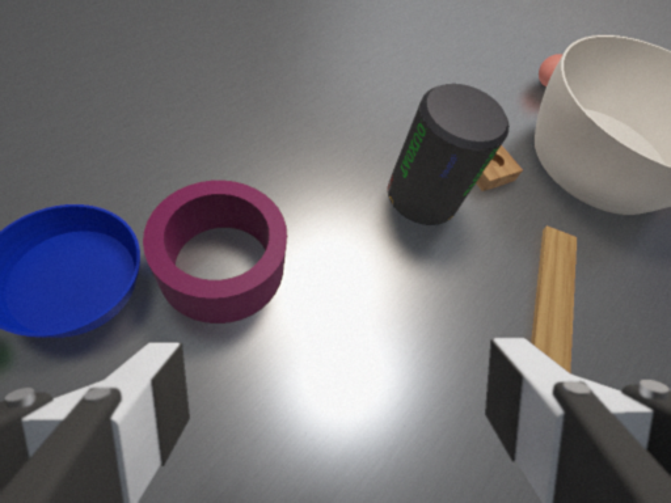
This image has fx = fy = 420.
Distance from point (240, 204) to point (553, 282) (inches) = 11
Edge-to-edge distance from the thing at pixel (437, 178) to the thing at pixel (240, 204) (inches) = 5
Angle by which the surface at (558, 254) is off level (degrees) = 0
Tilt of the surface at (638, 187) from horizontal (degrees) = 78
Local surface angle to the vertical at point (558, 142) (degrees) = 15
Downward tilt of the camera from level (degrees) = 58
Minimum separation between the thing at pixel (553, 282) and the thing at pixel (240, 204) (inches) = 8
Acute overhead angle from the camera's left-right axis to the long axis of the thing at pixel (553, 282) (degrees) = 70
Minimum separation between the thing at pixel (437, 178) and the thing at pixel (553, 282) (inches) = 4
